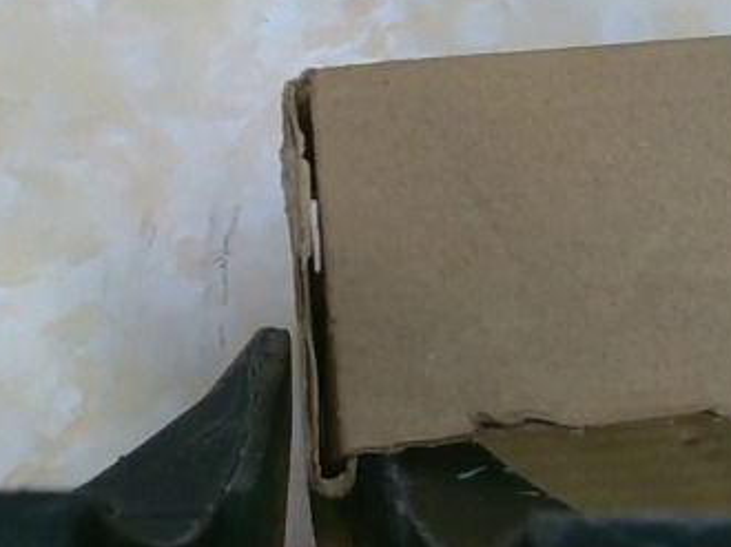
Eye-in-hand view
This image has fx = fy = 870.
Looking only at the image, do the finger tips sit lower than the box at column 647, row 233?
Yes.
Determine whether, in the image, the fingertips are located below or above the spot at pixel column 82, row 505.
Above.
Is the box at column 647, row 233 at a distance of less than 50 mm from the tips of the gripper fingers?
No.
